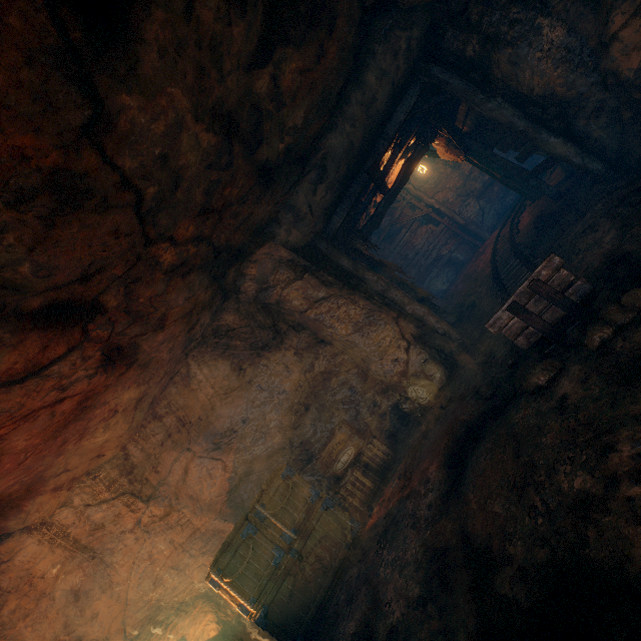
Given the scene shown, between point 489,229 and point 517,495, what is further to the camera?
point 489,229

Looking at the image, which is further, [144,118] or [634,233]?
[634,233]

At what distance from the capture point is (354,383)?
8688 millimetres

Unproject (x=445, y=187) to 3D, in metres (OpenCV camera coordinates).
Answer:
(5.74, -6.10, 14.74)

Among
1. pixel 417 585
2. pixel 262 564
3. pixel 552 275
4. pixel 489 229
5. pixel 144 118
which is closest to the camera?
pixel 144 118

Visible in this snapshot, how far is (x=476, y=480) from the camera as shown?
3660mm

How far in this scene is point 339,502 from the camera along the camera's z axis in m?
7.98

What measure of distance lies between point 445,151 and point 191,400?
10.6 m

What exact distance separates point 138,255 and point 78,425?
137 inches

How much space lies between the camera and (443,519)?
3.96 metres

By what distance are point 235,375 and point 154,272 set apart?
4.49 metres

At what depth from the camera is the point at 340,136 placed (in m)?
6.57

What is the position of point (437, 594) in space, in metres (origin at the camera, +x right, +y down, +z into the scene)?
(1.18, 2.77, 3.24)

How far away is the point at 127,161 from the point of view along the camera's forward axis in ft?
9.94

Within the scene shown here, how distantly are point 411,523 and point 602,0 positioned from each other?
807cm

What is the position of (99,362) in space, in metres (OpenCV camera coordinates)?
(-3.14, 0.59, 4.55)

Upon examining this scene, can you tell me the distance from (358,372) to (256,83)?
6408 mm

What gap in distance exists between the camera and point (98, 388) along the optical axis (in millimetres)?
5059

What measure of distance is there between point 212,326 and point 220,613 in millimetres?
5997

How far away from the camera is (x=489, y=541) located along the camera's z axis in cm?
300

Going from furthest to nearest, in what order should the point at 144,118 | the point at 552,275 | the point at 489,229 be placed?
the point at 489,229 > the point at 552,275 > the point at 144,118

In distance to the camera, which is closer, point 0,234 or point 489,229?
point 0,234

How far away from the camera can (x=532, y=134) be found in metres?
6.21
